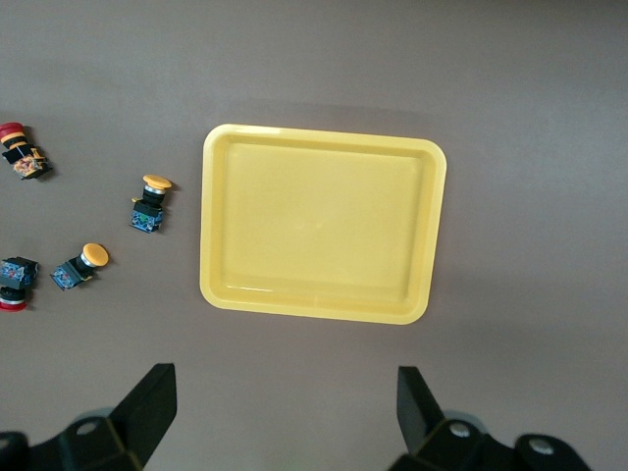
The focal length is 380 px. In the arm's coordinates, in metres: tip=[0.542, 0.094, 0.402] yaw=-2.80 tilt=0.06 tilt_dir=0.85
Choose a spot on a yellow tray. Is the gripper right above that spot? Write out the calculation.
Yellow tray: pixel (319, 225)
Where the gripper would land: (320, 237)
Offset right in the image ~ -0.001 m
Offset up in the image ~ 0.019 m
Image right, in the arm's axes = (cos(yaw), sin(yaw)) = (cos(-2.80), sin(-2.80)) = (-0.942, -0.335)
Image up, in the arm's axes = (-sin(yaw), cos(yaw)) = (0.335, -0.942)
Move = offset right * image right + offset up * image up = -0.001 * (-0.942, -0.335) + 0.019 * (0.335, -0.942) = (0.007, -0.018) m
Target = tip + move = (0.542, 0.094) + (0.007, -0.018) = (0.549, 0.076) m
Length of the move = sqrt(0.007**2 + (-0.018)**2) = 0.019 m
Lined up (within 0.02 m)? 0.019 < 0.02, so yes
